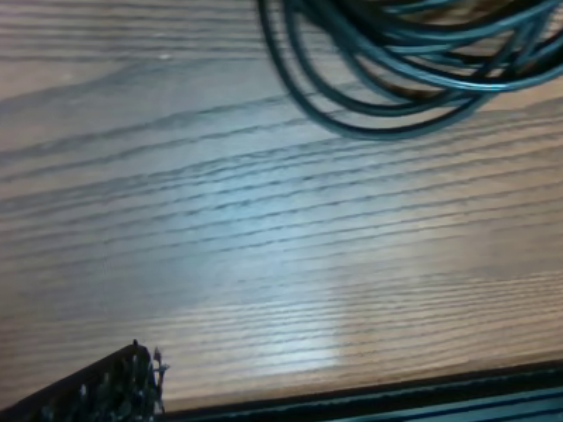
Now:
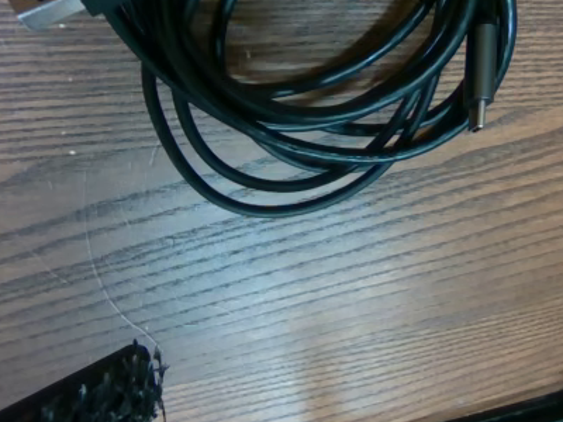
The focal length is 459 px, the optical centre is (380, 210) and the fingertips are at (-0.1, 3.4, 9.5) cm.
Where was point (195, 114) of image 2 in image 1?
[303, 28]
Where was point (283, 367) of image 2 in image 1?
[334, 300]
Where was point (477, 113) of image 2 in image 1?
out of view
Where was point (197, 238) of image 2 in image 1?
[274, 159]
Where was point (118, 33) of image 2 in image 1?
out of view
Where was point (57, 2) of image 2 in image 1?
out of view
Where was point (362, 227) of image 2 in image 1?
[434, 166]
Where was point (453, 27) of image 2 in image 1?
out of view
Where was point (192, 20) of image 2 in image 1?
out of view
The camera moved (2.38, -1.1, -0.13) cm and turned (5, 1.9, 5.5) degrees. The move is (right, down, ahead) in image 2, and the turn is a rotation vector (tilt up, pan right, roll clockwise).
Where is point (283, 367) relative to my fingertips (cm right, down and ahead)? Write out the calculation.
Match in image 1: (334, 300)
Lens distortion: small
Without the rotation = (334, 300) rotated by (-5, -1.9, -5.5) degrees = (328, 348)
Disparity in x = 328 - 283 = 45 px
Pixels from centre = 328 - 380 = -52 px
Depth = (focal length × move right - pixels from centre × move ahead) / disparity = (459 × 2.38 - (-52) × (-0.13)) / 45 = (1092.42 - 6.76) / 45 = 1085.66 / 45 = 24.1 cm
Right of the camera = (x - centre x) × depth / focal length = (283 - 380) × 24.1 / 459 = -5.1 cm
Down from the camera = (y - centre y) × depth / focal length = (367 - 210) × 24.1 / 459 = 8.2 cm
Offset = (right, down, depth) - fingertips = (-5.1, 8.2, 24.1) - (-0.1, 3.4, 9.5) = (-5.0, 4.8, 14.6) cm
Between the fingers? no
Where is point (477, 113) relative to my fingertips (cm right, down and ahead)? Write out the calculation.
Match in image 1: out of view, so can't triangulate
Estimated depth ≈ 12.3 cm
Right of the camera = (x - centre x) × depth / focal length = (477 - 380) × 12.3 / 459 = 2.6 cm
Down from the camera = (y - centre y) × depth / focal length = (113 - 210) × 12.3 / 459 = -2.6 cm
Offset = (right, down, depth) - fingertips = (2.6, -2.6, 12.3) - (-0.1, 3.4, 9.5) = (2.7, -6.0, 2.8) cm
Between the fingers? no
